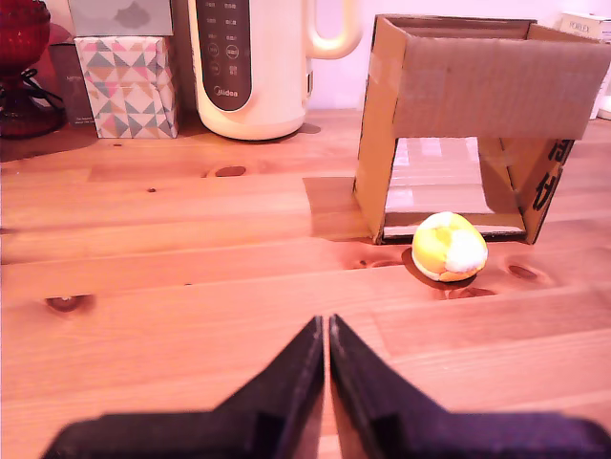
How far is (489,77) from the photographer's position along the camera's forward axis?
31.0 cm

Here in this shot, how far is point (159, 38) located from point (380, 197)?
34.1 cm

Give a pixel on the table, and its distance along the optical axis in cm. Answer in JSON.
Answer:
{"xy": [171, 287], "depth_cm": 33.7}

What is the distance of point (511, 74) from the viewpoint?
1.016 feet

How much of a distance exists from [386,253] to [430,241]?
0.05m

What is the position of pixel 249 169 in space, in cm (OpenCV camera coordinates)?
(-6.9, -7.5, 50.9)

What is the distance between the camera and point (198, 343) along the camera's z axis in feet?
0.96

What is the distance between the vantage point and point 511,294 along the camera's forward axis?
34.4 centimetres

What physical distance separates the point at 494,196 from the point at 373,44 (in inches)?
7.25

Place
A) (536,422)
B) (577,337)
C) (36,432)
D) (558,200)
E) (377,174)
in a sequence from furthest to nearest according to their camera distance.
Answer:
(558,200)
(377,174)
(577,337)
(36,432)
(536,422)

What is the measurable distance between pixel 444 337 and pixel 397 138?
152 millimetres

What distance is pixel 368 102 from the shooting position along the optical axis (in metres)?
0.41

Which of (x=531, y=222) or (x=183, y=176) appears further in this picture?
(x=183, y=176)

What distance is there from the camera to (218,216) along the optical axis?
16.67 inches

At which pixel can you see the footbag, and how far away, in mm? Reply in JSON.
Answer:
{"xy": [449, 248], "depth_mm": 337}

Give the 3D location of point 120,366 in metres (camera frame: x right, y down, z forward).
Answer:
(-0.119, 0.085, 0.275)

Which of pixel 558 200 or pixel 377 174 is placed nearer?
pixel 377 174

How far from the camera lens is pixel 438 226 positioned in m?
0.35

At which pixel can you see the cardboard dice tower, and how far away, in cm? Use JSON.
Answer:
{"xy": [497, 86], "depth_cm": 31.4}

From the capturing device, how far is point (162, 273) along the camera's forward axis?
0.35 meters
